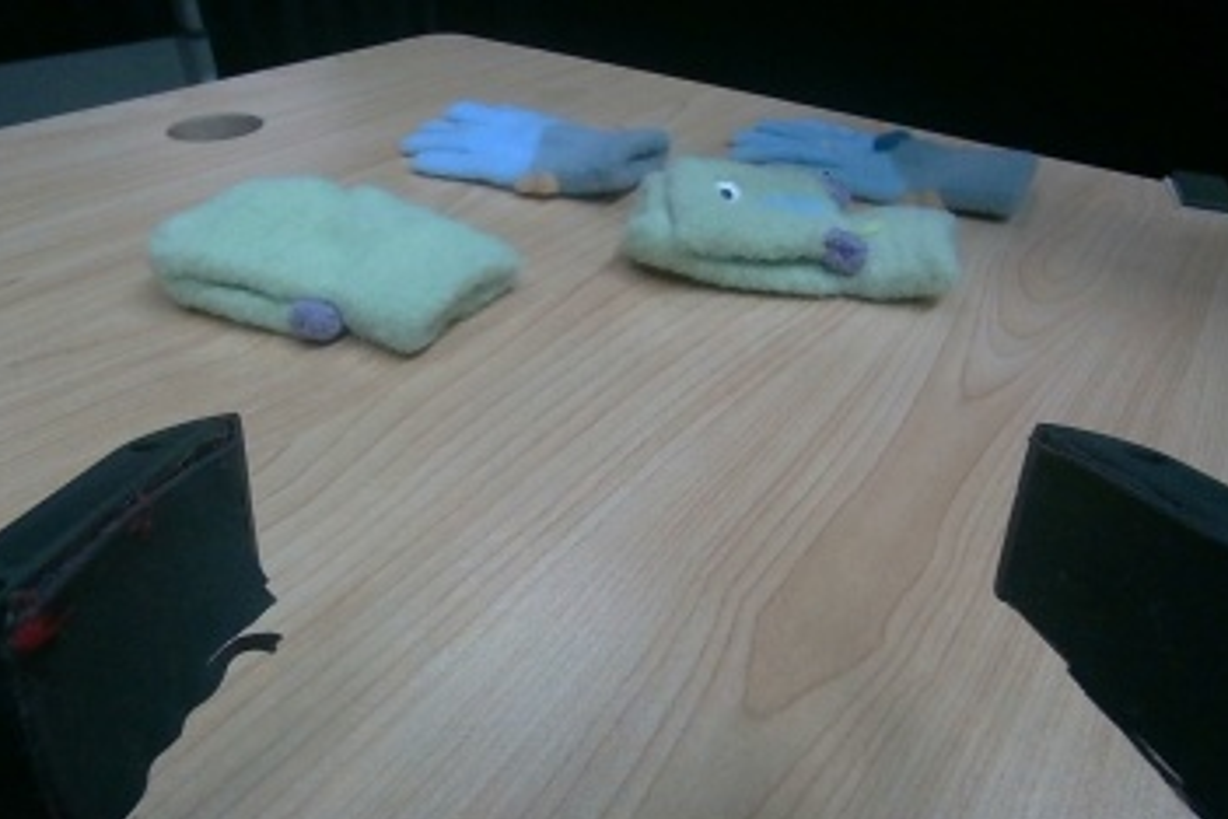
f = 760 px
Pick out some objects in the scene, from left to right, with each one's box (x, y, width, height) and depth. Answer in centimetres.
green fuzzy glove: [150, 178, 368, 176], 24.4 cm
blue glove: [402, 102, 266, 94], 35.0 cm
green fuzzy glove: [623, 158, 339, 143], 25.8 cm
blue glove: [731, 119, 305, 101], 33.8 cm

